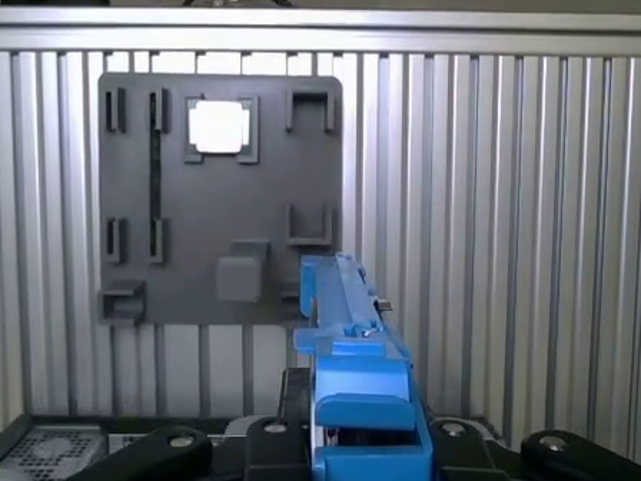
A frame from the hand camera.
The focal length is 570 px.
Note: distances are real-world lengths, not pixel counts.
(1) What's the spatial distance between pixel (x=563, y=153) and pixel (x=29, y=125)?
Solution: 0.471 m
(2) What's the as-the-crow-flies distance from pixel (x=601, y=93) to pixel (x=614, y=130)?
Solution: 0.035 m
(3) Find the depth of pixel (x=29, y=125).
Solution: 0.472 m
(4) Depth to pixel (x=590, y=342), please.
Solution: 0.528 m
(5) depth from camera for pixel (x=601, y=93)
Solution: 0.511 m
